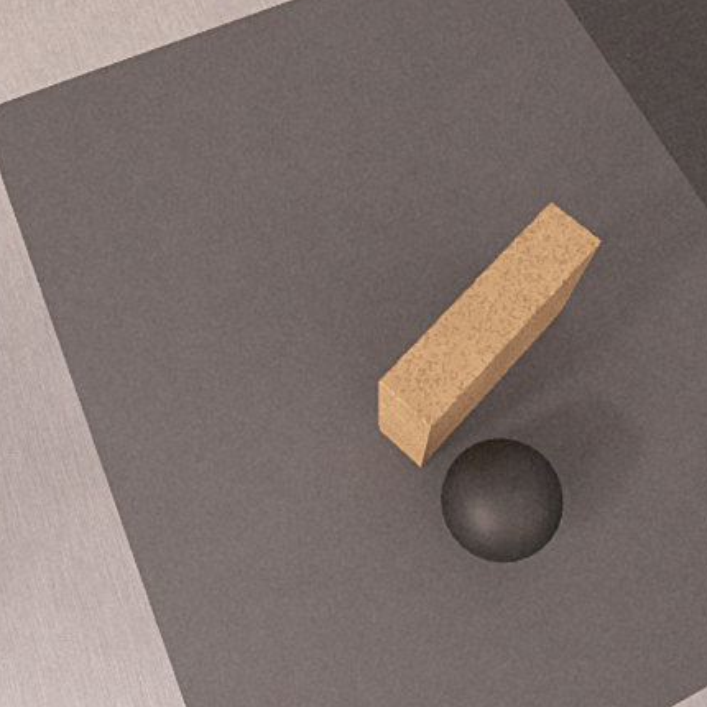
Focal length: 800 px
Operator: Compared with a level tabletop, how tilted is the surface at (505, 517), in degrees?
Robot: 24 deg
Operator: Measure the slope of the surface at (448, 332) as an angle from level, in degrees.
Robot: 0 deg
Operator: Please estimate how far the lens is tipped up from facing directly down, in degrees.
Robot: 18 deg
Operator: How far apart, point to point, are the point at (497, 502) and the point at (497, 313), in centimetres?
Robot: 9.6 cm
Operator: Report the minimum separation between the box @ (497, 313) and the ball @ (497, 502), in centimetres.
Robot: 1.4 cm
